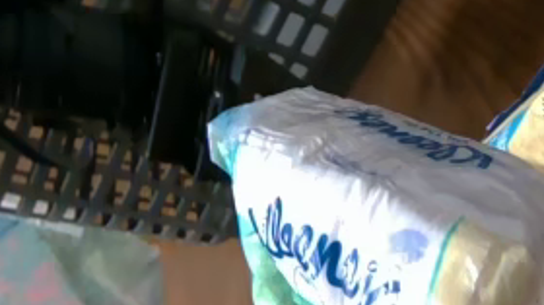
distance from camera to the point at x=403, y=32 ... 49.3 cm
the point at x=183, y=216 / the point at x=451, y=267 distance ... 51.3 cm
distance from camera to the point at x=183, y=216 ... 56.8 cm
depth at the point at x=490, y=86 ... 36.3 cm
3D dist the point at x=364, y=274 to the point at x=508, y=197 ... 2.0 cm
